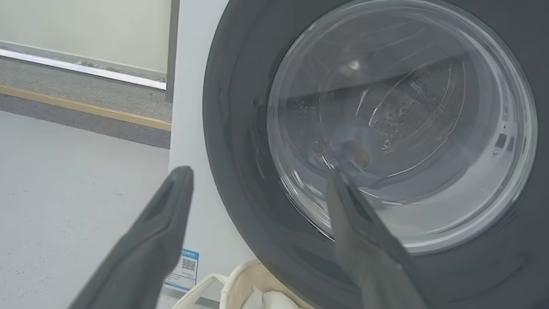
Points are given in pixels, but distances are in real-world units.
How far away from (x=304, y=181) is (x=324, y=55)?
8.05 inches

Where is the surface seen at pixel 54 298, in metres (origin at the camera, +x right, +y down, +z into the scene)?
(-0.458, 0.299, 0.689)

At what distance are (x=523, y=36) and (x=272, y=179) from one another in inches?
14.49

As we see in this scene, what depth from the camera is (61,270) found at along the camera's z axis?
29.63 inches

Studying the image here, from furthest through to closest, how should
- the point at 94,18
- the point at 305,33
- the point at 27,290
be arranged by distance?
the point at 94,18
the point at 27,290
the point at 305,33

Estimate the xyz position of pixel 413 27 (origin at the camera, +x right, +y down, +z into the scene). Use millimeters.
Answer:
(185, -170, 441)

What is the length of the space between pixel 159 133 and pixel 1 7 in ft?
3.786

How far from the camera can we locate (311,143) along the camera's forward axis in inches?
22.41

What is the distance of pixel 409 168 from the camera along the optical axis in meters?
0.558

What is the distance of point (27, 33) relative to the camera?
1.604 meters

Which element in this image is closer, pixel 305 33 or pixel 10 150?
pixel 305 33

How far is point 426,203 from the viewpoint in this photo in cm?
52.1

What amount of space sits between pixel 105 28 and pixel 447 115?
1.567 metres

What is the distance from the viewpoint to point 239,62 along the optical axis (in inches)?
17.82

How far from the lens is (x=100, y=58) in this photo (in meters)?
1.604

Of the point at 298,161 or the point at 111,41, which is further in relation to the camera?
the point at 111,41

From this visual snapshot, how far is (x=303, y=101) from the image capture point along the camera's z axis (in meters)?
0.526

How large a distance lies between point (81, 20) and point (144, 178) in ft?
3.117

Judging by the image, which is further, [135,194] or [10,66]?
[10,66]

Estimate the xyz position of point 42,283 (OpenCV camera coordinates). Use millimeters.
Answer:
(-501, 280, 714)

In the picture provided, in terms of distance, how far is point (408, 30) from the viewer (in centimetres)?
44.7

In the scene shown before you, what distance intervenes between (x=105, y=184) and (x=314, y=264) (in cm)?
83.5

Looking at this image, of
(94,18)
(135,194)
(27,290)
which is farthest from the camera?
(94,18)
